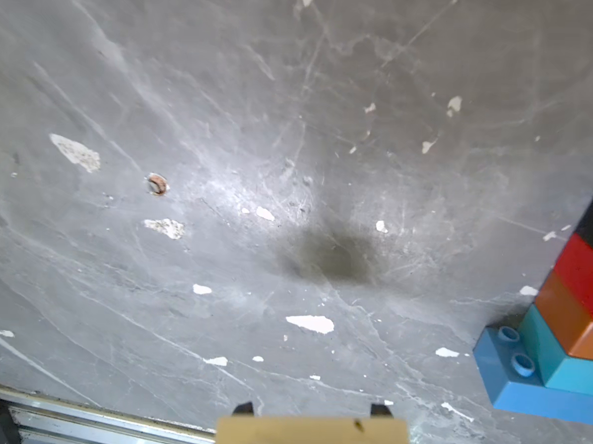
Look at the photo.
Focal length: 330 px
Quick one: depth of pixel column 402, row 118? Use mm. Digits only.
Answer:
134
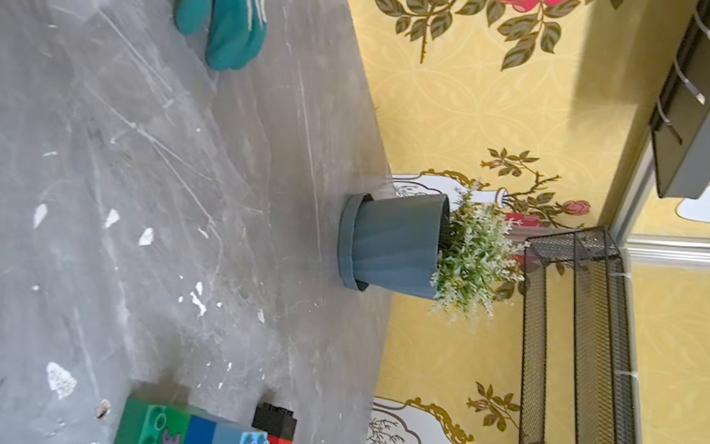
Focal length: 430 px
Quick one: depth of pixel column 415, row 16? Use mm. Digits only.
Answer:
630
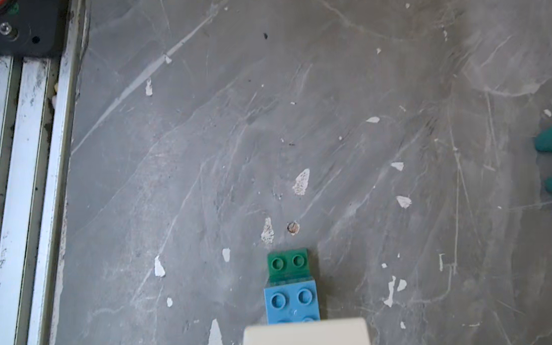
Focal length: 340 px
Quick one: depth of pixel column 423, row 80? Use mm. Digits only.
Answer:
308
